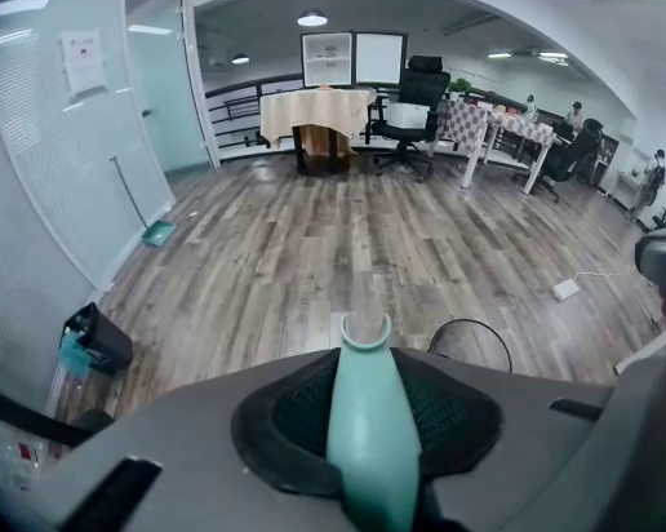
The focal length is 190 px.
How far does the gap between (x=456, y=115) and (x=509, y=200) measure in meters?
1.005

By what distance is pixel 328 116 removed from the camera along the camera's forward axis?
1.179 meters

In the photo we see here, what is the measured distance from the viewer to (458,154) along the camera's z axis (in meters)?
2.113

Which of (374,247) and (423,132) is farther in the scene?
(423,132)

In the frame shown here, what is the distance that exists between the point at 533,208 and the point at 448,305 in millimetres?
1702

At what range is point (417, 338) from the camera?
0.703 m

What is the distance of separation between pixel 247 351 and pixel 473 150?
2.090 meters

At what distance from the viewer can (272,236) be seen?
1.193 meters

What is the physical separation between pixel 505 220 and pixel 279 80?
9.278 ft

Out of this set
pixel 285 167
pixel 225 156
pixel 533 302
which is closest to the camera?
pixel 533 302

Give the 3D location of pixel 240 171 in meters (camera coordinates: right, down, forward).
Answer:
(-1.102, -1.083, 2.062)

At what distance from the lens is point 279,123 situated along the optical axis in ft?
4.080

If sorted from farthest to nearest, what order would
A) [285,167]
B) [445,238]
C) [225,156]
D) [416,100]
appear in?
[225,156], [285,167], [416,100], [445,238]

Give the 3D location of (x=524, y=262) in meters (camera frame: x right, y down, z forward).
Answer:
(1.189, -0.003, 0.874)

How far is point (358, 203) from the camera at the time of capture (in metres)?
1.390

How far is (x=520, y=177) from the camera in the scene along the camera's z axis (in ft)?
5.855

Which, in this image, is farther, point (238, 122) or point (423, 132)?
point (238, 122)

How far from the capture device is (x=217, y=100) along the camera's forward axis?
7.059ft

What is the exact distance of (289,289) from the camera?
3.027 feet

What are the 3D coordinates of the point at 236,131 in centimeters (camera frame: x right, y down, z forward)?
(-148.7, -195.4, 242.2)

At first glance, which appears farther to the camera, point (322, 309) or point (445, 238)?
point (445, 238)

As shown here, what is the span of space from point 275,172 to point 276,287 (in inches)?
58.87

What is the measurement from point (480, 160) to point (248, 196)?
304.9 cm
